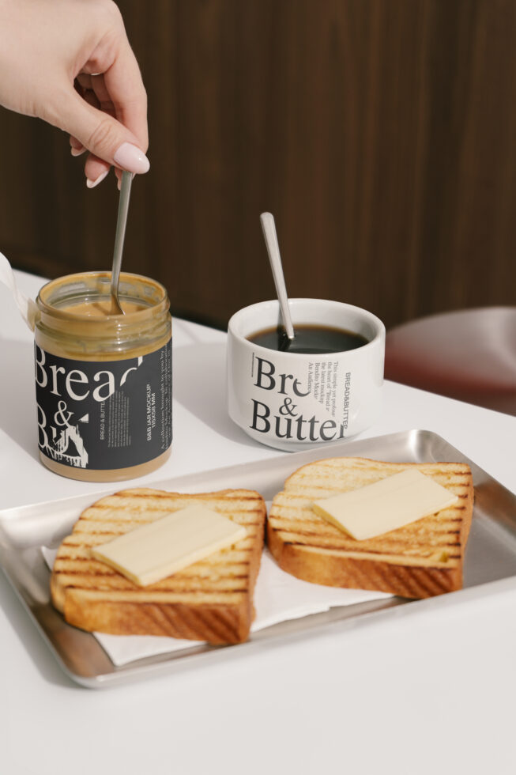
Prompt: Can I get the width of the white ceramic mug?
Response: I'd estimate 91mm.

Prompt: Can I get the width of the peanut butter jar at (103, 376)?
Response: I'd estimate 74mm.

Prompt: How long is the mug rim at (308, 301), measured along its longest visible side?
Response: Roughly 94mm.

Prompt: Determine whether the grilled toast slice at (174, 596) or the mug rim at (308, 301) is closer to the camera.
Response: The nearer one is the grilled toast slice.

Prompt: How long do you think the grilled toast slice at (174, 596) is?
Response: Around 98mm, longest side.

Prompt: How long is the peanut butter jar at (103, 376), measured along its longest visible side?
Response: Looks like 116mm.

